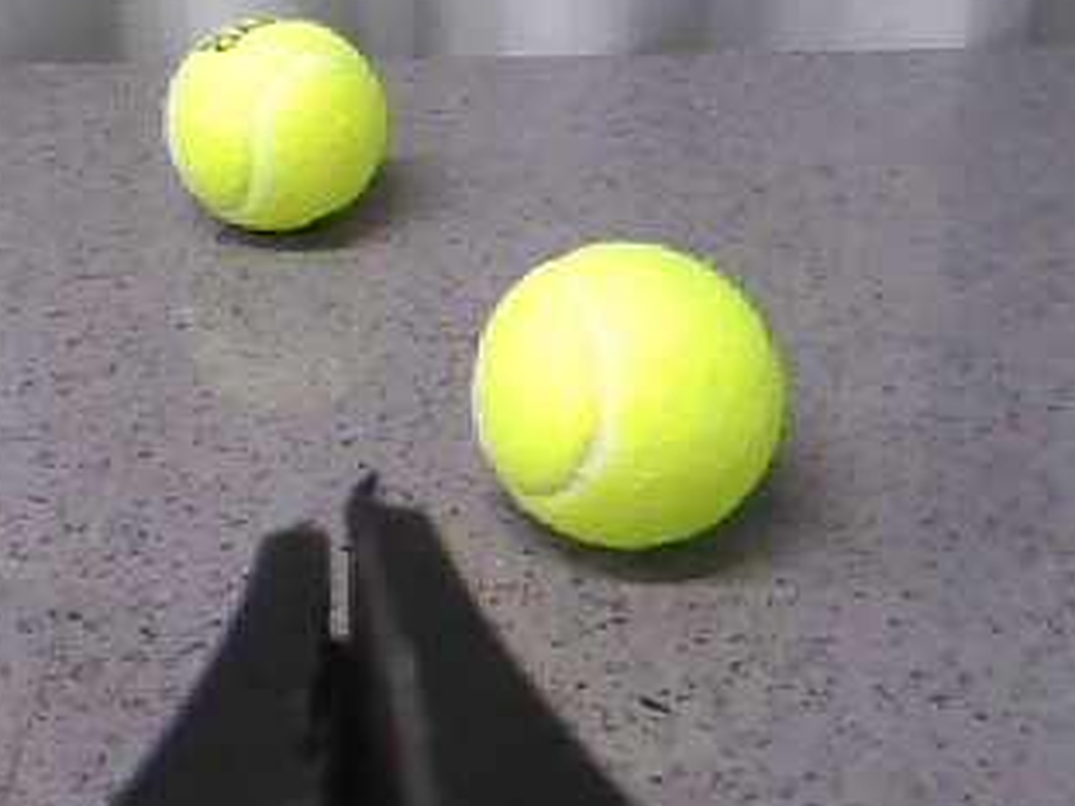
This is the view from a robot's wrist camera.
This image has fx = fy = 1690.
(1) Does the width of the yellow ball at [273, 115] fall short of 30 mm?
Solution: no
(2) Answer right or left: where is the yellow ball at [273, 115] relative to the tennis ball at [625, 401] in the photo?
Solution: left
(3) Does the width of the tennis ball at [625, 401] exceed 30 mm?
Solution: yes
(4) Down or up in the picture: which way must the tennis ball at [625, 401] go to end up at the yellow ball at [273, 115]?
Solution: up
